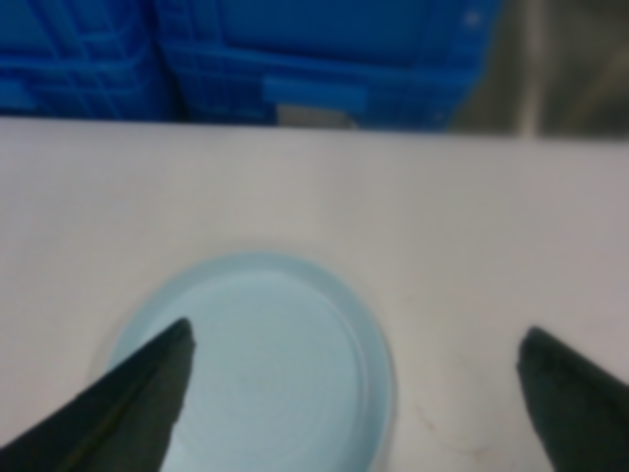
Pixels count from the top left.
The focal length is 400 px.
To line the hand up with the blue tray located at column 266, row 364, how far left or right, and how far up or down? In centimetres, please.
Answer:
left 4.7 cm; down 13.7 cm
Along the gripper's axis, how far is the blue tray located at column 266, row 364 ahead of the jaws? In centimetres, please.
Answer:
11.6 cm
